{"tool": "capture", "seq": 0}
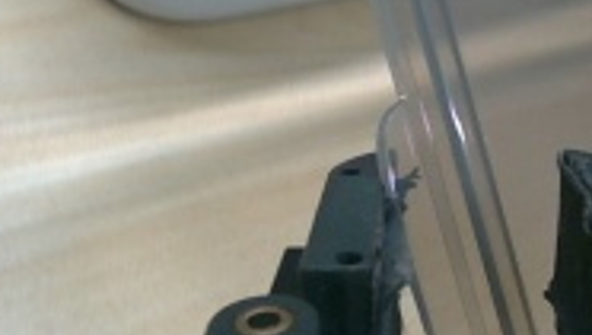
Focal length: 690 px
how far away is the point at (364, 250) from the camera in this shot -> ~7.8 cm
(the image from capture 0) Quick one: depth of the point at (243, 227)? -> ~19.3 cm
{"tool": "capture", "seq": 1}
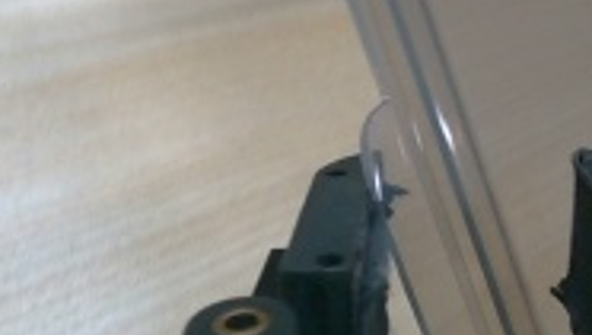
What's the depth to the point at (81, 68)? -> ~15.1 cm
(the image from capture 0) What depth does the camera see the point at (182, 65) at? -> ~21.6 cm
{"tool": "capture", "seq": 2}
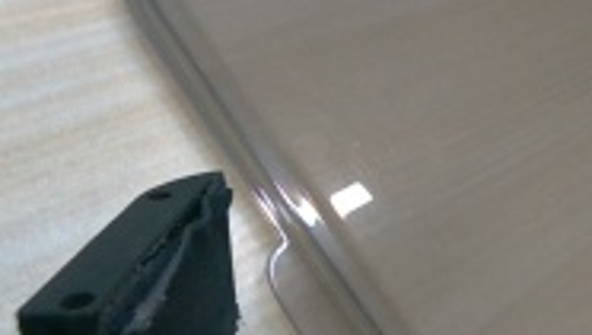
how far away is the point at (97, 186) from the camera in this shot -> ~14.8 cm
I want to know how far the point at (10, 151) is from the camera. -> ~14.7 cm
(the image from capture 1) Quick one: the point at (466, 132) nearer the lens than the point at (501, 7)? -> yes
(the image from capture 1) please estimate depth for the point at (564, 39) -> ~21.2 cm
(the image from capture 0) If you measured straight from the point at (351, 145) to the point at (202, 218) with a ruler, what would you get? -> ~5.9 cm
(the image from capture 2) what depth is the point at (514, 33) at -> ~20.8 cm
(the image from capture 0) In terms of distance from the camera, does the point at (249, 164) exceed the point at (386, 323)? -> yes
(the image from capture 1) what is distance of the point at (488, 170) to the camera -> ~17.3 cm
